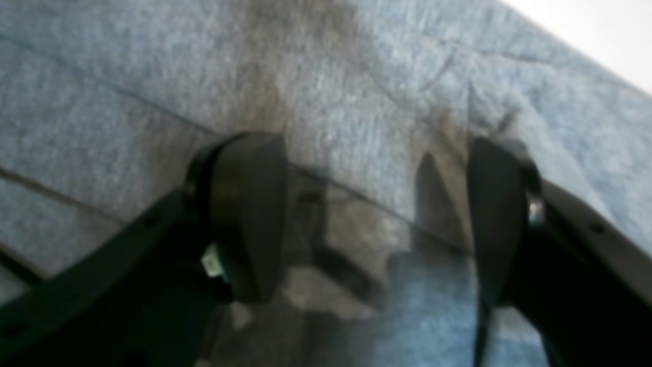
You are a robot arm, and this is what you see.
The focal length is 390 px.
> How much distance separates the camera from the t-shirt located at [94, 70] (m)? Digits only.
0.155
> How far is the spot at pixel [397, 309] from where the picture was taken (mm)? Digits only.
150
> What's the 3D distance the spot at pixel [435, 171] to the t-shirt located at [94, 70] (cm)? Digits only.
13.1
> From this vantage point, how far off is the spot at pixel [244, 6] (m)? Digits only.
0.143
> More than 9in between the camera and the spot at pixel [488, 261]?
no
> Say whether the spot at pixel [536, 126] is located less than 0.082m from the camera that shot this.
no
